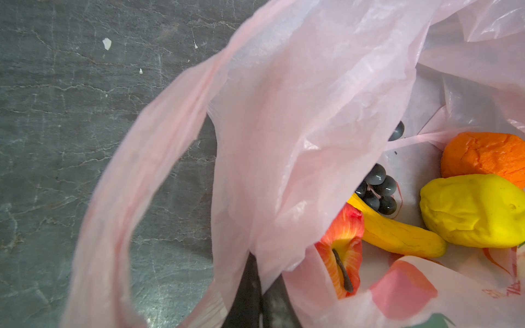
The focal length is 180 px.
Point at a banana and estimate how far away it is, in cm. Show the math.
Pixel: (400, 238)
Endpoints: (385, 250), (398, 222)
Apparent size = √((398 − 385)² + (250 − 222)²) = 31 px
Physical size ≈ 2.8 cm
Depth = focal length × physical size ÷ apparent size = 180 × 2.8 ÷ 31 = 16.3 cm
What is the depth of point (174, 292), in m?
0.134
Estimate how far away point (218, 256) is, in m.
0.145
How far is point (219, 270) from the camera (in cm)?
14.4
